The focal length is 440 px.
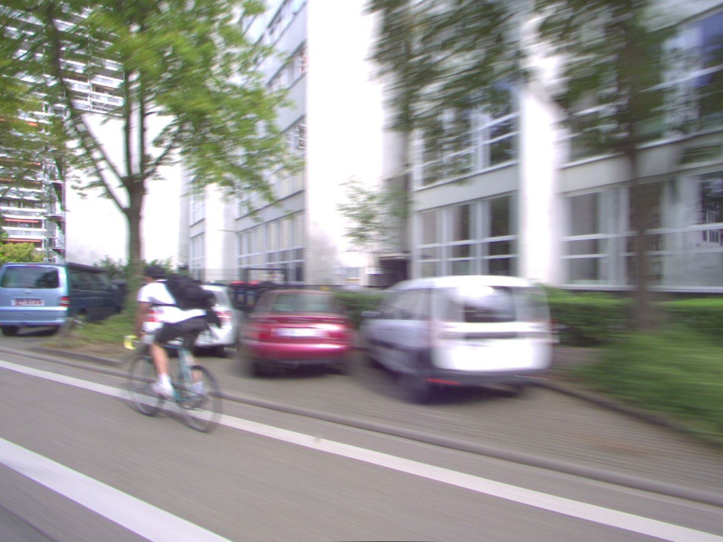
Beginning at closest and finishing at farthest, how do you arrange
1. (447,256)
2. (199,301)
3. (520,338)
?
(199,301), (520,338), (447,256)

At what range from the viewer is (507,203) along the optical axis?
15.9 meters

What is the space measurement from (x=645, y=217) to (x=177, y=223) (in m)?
31.4

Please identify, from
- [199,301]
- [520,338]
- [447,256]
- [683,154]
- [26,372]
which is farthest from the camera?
[447,256]

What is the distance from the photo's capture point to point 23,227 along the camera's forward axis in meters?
67.4

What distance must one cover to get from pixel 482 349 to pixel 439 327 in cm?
57

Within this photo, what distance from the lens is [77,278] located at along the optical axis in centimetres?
1300

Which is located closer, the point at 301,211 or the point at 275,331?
the point at 275,331

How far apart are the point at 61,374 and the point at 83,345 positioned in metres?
2.34

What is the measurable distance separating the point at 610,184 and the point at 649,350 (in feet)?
27.5

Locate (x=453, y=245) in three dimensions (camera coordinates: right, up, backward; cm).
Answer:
(337, 90, -1612)

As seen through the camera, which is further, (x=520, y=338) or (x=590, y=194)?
(x=590, y=194)

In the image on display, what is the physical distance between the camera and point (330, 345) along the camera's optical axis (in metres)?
6.73

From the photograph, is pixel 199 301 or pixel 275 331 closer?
pixel 199 301

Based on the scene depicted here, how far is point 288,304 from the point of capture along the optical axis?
848 centimetres

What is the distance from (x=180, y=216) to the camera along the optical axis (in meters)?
32.5

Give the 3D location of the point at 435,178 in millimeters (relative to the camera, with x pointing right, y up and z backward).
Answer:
(1604, 1912, -9529)

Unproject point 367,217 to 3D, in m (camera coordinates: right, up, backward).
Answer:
(0.23, 1.80, -15.78)

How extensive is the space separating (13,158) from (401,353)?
69.7 ft

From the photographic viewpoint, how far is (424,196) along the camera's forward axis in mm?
17480

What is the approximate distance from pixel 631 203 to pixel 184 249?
3107cm

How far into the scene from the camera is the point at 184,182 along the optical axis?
32626 mm

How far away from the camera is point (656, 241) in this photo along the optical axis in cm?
611
